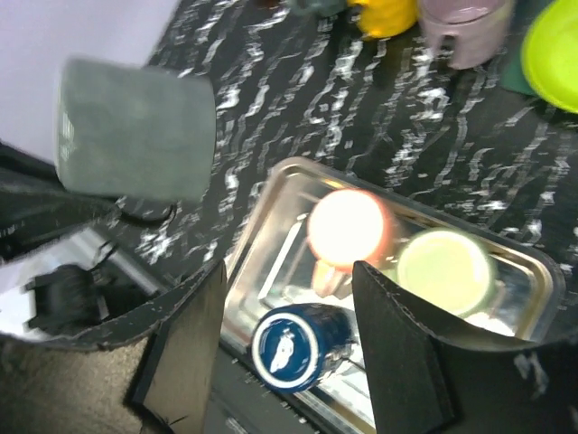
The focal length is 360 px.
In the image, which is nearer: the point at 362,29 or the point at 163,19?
the point at 362,29

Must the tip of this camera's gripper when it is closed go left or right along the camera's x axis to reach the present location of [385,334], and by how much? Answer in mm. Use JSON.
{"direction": "right", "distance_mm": 27}

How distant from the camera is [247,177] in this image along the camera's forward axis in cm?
51.4

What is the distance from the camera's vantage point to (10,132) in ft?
1.895

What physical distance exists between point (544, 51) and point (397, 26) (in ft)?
0.538

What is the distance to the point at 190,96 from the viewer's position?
211mm

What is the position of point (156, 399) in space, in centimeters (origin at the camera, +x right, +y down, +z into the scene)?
(-2.9, 3.8, 7.4)

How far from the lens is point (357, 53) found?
1.568 ft

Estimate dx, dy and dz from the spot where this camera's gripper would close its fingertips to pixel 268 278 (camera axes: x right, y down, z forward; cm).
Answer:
(-3.0, 5.6, 31.7)

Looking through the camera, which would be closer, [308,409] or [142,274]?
[308,409]

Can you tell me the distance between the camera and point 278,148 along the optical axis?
502mm

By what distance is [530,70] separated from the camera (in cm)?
36.3

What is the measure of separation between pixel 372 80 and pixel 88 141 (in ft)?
1.221

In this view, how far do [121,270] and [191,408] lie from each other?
0.545 m

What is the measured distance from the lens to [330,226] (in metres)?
0.346

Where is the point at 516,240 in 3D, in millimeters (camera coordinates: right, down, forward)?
(226, 19, 355)

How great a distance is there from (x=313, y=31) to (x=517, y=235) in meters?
0.389

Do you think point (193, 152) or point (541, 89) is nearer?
point (193, 152)

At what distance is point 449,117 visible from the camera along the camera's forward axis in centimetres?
40.8

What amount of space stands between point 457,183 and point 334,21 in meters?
0.296

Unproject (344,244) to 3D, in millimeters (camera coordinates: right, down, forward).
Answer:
(49, 22, 337)

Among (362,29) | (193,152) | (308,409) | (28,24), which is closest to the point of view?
(193,152)

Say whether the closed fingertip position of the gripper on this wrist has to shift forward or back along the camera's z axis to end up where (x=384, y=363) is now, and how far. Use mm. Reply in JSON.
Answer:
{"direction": "back", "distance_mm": 54}

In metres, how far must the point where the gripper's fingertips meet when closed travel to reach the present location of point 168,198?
0.118

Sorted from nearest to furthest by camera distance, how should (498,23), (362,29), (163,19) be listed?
(498,23) < (362,29) < (163,19)

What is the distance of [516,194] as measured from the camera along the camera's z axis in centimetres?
36.4

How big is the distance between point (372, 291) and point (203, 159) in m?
0.150
